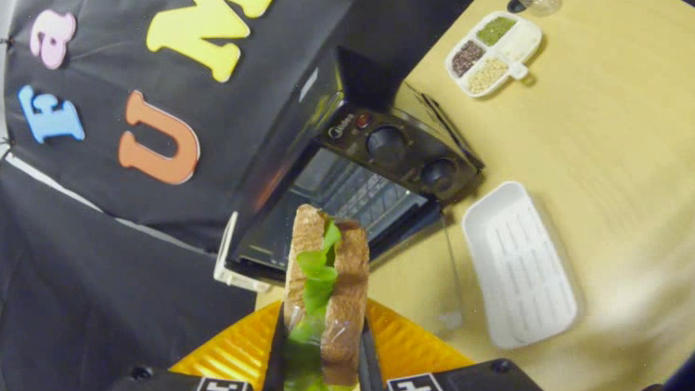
Which is the more distant of pixel (215, 288) and pixel (541, 231)? Reply in plain English.
Pixel (215, 288) is more distant.

Compute the depth of pixel (196, 198) in camera coordinates. Reply in plain English.
Maybe 86.8cm.

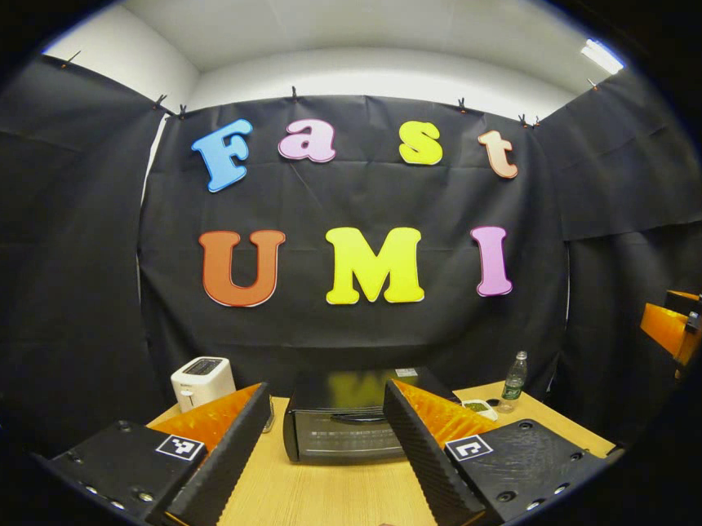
Which is the more distant of pixel (353, 340) and the electric oven at (344, 426)? Reply in plain English.
Pixel (353, 340) is more distant.

Compute the depth of pixel (524, 172) in camera coordinates. Reply in plain English.
Maybe 86.3cm.

